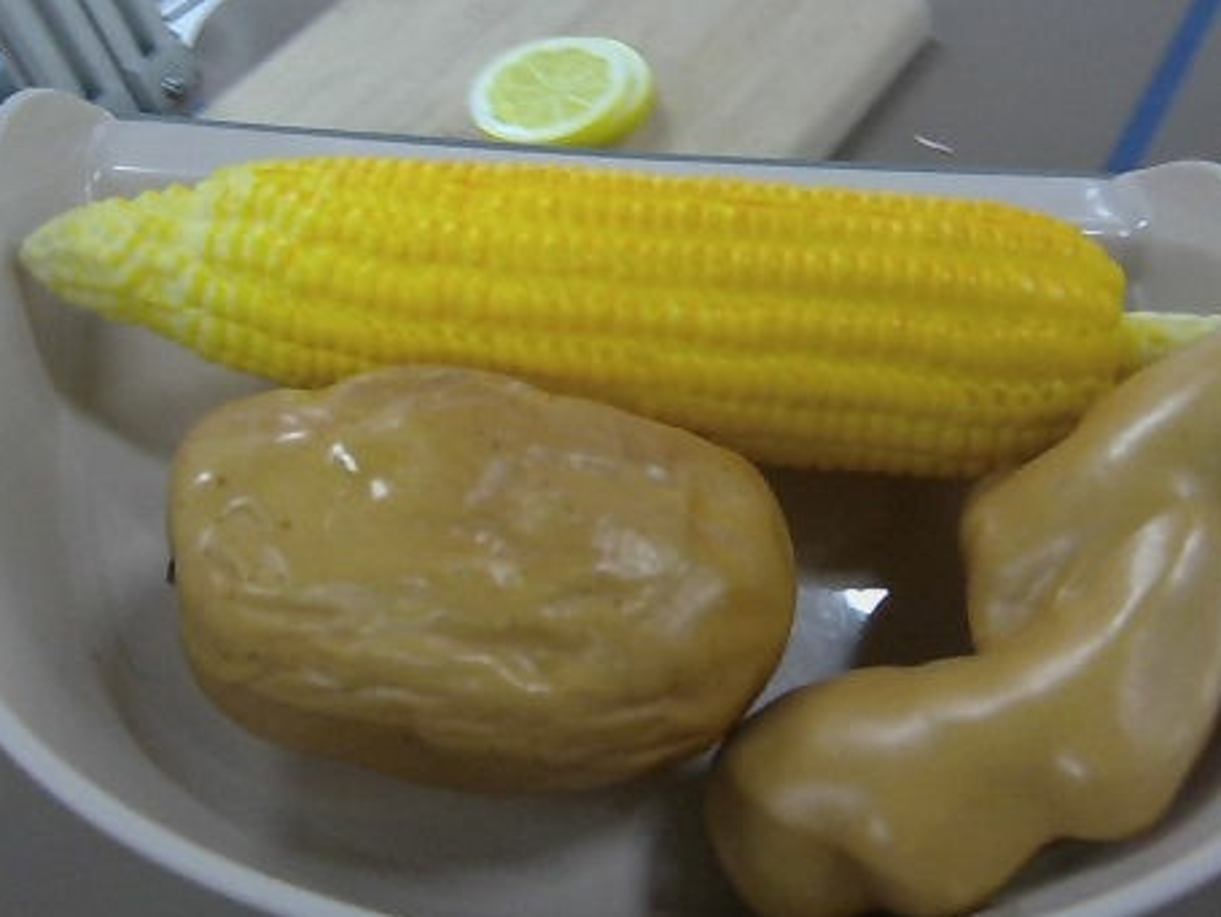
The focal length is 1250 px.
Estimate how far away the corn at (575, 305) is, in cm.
19.4
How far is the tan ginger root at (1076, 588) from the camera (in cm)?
15.9
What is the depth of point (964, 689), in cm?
15.3
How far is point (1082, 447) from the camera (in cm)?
16.9
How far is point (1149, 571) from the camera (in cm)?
15.4
